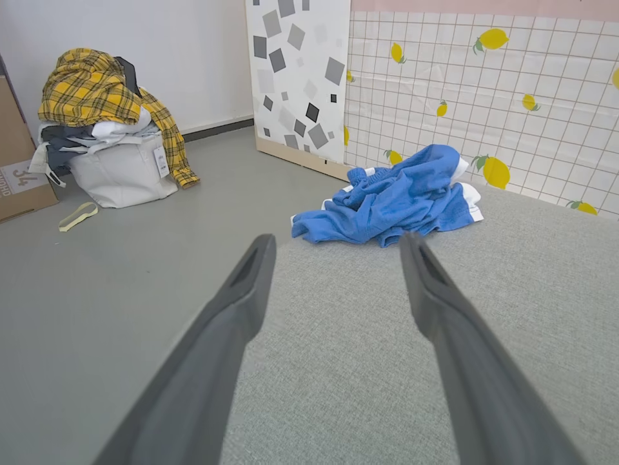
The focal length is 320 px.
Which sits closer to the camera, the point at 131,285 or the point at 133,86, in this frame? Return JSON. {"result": "point at 131,285"}
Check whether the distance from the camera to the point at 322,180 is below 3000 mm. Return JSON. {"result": true}
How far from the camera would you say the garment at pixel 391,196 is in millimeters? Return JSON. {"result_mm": 348}
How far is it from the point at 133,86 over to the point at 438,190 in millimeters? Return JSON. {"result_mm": 1106}
